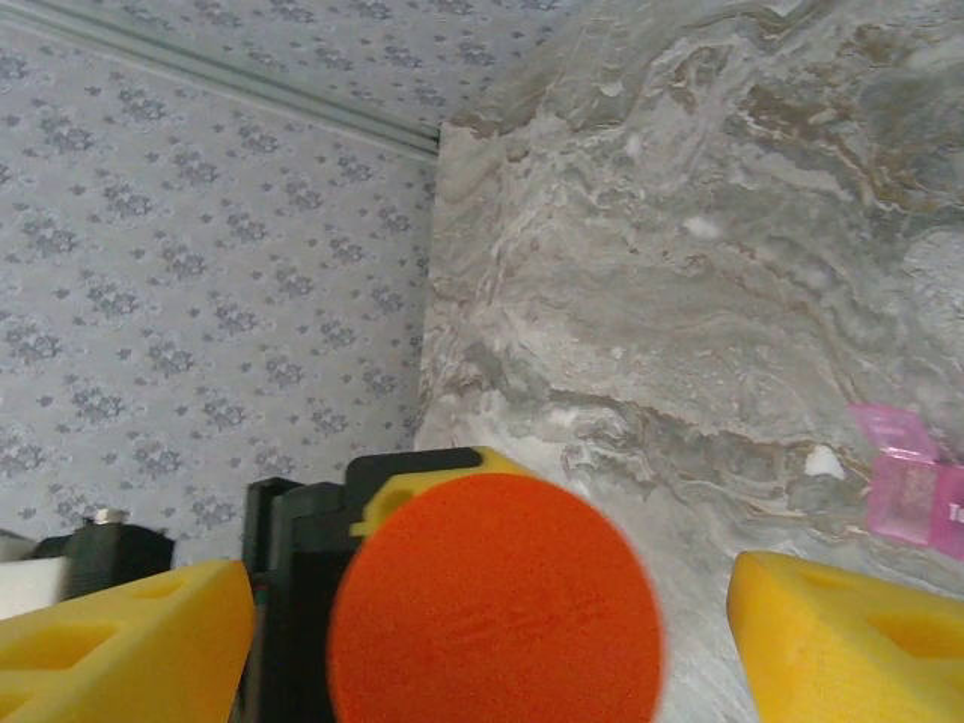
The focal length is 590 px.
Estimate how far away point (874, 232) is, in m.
0.32
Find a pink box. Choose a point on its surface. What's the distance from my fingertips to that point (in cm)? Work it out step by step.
Where the fingertips would meet: at (490, 584), depth ≈ 9.3 cm
Pink box: at (915, 500), depth ≈ 26.6 cm
Forward = object depth − fingertip depth = 26.6 − 9.3 = 17.3 cm
Right of the fingertips ≈ 19.6 cm
Down from the fingertips ≈ 2.8 cm
Total distance = √(forward² + right² + down²) = √(17.3² + 19.6² + 2.8²) = 26.3 cm
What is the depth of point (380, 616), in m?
0.09
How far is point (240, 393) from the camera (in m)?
0.72
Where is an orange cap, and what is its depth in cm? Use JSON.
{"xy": [497, 603], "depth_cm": 9.4}
